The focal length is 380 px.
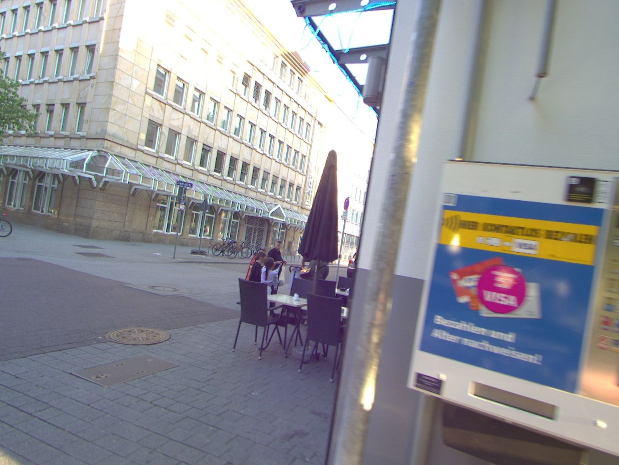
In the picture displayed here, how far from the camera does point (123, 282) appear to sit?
949 centimetres

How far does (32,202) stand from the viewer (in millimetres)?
22210

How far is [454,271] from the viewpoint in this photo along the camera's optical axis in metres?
1.70

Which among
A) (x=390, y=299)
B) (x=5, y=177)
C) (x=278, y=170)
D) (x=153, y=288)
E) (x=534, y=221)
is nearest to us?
(x=534, y=221)

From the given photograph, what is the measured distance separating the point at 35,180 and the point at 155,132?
724 centimetres

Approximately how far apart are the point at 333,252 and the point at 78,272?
807 cm

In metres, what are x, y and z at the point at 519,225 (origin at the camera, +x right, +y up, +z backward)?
(0.89, 0.03, -1.61)

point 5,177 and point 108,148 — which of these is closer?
point 108,148

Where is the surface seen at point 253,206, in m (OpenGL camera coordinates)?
(-4.21, 1.85, -28.96)

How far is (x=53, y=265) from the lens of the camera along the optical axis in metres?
10.6

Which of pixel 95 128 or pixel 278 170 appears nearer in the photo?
pixel 95 128

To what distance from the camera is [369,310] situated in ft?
18.0

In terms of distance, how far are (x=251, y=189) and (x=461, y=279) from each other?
29633 mm

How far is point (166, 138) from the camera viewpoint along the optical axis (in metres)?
22.7

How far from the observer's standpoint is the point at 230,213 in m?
28.9

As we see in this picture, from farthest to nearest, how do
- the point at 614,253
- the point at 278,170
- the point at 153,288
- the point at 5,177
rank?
the point at 278,170
the point at 5,177
the point at 153,288
the point at 614,253

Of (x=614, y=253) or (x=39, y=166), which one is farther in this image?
(x=39, y=166)

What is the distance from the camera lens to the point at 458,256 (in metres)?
1.66

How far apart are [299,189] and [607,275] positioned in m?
36.9

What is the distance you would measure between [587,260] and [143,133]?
75.4 ft

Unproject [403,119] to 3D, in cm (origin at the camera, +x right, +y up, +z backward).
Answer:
(44, 51, -179)

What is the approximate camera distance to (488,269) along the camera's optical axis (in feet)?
5.35

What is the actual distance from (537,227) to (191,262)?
1641 cm
